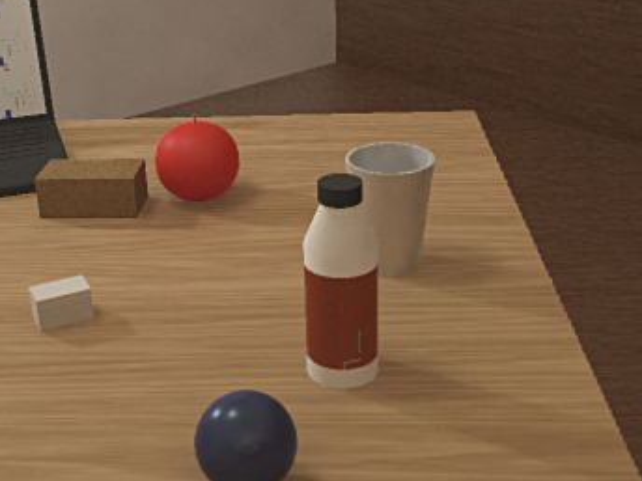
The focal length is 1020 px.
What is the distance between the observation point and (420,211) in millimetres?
837

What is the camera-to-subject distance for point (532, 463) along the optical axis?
63.7cm

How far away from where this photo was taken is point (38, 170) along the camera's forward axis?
1068 mm

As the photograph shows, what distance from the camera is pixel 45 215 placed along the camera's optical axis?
0.983 meters

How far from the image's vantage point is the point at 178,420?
26.85 inches

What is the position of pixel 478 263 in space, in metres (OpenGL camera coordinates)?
(0.135, -0.020, -0.880)

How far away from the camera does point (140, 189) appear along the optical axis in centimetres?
99.4

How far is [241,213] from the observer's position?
0.986 meters

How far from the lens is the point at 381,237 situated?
83.9cm

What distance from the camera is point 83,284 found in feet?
2.628
